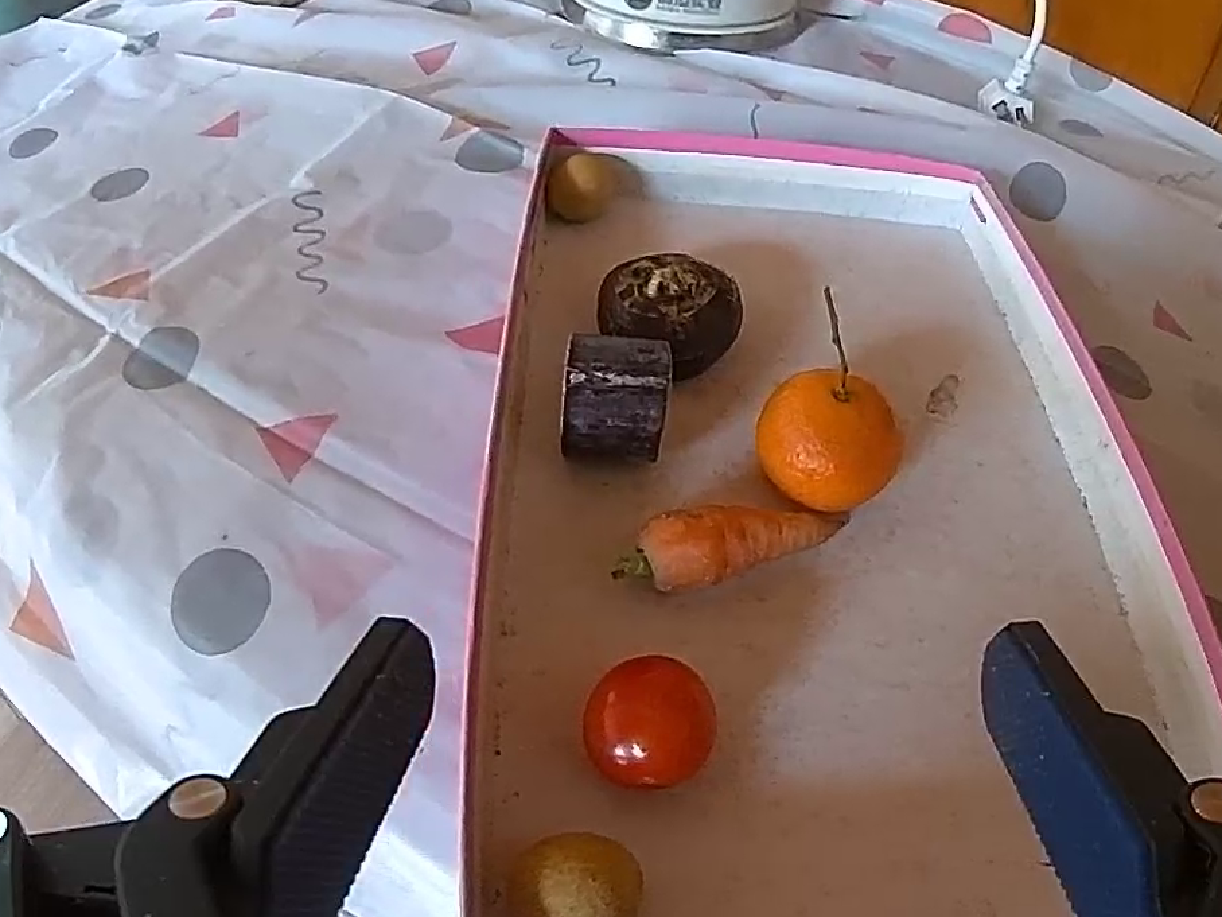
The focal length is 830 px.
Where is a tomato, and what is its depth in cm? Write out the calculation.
Pixel: (648, 718)
Endpoints: (583, 721), (715, 721)
Size in pixels = 715 - 583 = 132 px
Actual size ≈ 2.8 cm
Distance = focal length × actual size / size in pixels = 830 × 2.8 / 132 = 17.6 cm
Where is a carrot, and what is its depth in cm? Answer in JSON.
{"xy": [685, 547], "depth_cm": 20.1}
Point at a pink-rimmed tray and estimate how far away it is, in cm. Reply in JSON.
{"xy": [849, 851], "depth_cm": 17.1}
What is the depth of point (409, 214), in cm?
31.7
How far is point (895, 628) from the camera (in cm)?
21.4
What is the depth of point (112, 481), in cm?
20.7
